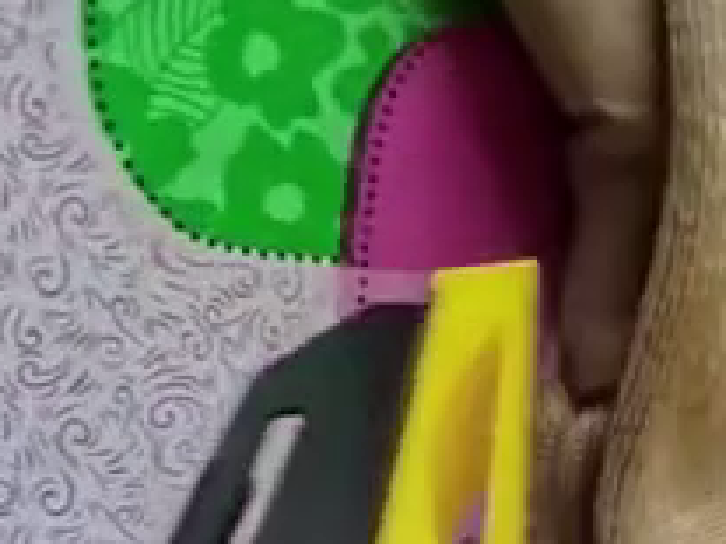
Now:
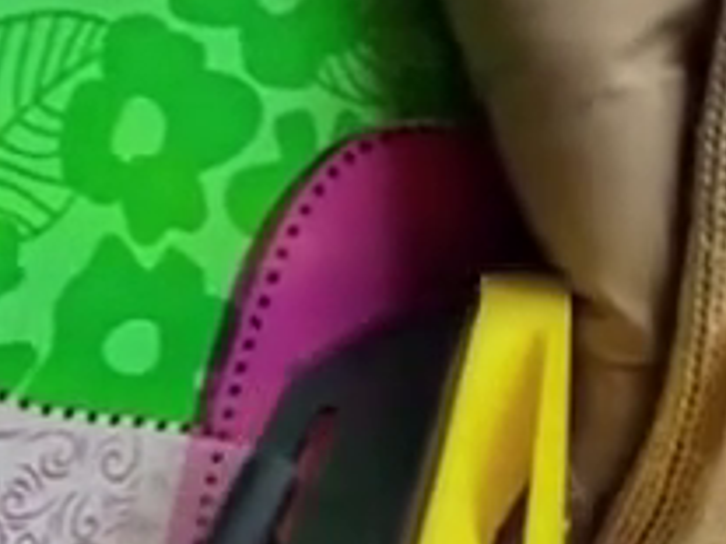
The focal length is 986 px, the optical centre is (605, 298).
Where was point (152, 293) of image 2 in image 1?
[291, 163]
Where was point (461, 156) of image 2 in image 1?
[495, 36]
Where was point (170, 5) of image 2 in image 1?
out of view
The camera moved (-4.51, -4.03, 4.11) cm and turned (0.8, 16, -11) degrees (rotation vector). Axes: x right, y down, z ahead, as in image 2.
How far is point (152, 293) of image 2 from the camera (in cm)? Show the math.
Same point in image 1: (291, 163)
Lens distortion: too large to triangulate
Depth: about 12.4 cm
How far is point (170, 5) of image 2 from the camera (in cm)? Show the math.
Same point in image 1: out of view, so can't triangulate
Depth: about 11.5 cm
